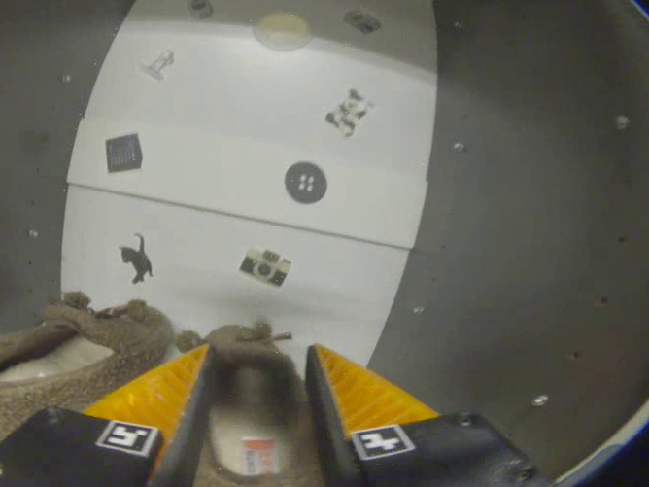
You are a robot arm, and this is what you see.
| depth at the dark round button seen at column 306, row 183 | 250 mm |
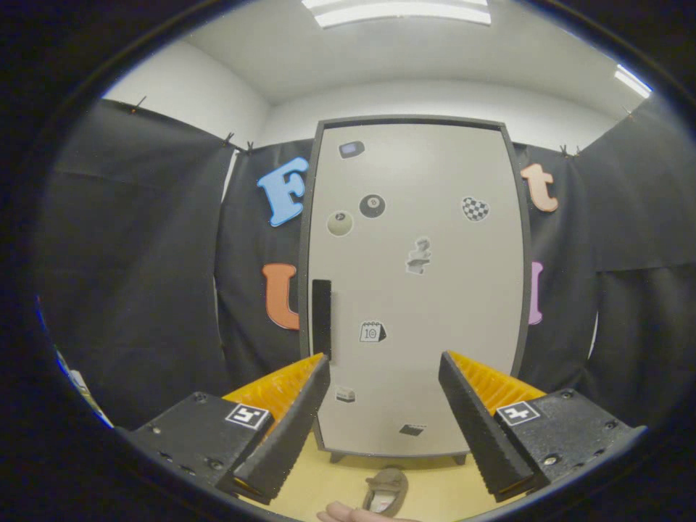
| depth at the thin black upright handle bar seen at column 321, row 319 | 396 mm |
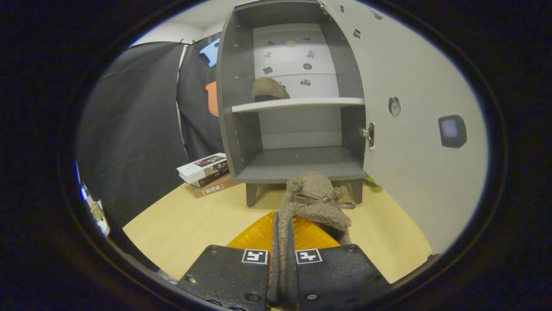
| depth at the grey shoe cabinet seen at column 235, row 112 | 358 mm |
